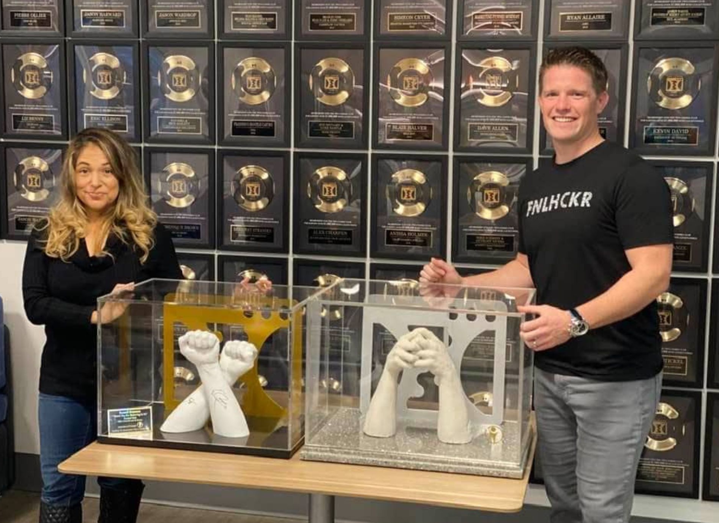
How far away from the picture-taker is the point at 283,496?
3.09m

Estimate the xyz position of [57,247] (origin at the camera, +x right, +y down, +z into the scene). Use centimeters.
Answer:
(-76, -3, 225)

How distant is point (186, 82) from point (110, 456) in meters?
1.47

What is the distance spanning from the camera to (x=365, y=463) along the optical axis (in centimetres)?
177

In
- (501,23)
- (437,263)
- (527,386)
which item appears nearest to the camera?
(527,386)

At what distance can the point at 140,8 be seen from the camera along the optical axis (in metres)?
2.92

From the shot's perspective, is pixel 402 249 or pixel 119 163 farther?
pixel 402 249

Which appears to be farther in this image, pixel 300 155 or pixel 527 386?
pixel 300 155

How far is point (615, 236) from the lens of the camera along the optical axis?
2034 mm

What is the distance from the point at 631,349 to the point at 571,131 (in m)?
0.53

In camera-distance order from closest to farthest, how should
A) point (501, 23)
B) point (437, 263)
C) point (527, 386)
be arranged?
point (527, 386) → point (437, 263) → point (501, 23)

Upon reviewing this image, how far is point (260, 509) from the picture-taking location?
3123 millimetres

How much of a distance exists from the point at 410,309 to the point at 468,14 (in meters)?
1.25

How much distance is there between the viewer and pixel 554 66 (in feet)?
6.89

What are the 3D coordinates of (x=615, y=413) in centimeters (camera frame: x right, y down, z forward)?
(59, 35, 206)

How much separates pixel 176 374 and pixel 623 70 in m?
1.57

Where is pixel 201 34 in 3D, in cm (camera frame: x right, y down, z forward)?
(-51, -73, 288)

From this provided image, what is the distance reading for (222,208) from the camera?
2.95 meters

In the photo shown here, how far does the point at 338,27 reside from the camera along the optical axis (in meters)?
2.79

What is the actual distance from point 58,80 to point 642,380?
83.0 inches

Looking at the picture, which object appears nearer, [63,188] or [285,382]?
[285,382]

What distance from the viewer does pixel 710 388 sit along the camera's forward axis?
8.79ft

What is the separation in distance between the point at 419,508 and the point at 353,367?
4.29 ft
